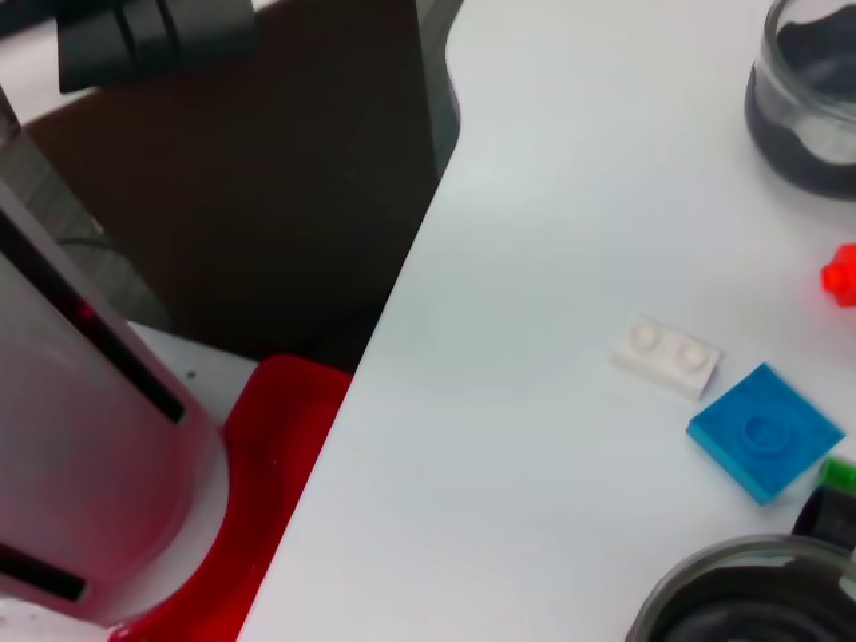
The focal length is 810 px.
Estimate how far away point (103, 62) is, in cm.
72.8
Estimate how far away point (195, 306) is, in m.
1.00
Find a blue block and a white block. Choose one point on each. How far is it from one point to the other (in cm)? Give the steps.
Blue block: pixel (765, 431), depth: about 25.3 cm
White block: pixel (665, 356), depth: about 27.2 cm
Difference across the image: about 3.4 cm
Depth difference = 27.2 - 25.3 = 1.9 cm
Total distance = sqrt(difference across the image^2 + depth difference^2) = sqrt(3.4^2 + 1.9^2) = 3.9 cm
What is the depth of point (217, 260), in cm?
95.1
